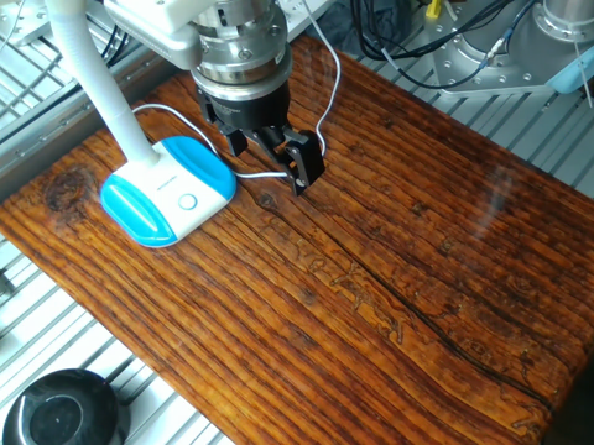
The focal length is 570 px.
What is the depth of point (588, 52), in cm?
84.1
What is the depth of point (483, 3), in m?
0.916
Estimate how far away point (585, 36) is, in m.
0.822
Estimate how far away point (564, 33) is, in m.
0.825
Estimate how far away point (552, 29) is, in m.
0.830
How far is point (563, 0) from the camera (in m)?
0.783
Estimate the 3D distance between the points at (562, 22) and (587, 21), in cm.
3.3
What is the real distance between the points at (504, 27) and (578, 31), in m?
0.133
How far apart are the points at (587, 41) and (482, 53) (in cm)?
21.0
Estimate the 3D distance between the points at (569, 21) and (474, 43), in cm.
21.1
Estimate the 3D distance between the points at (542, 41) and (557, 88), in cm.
8.2
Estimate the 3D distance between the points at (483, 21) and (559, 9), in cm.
16.6
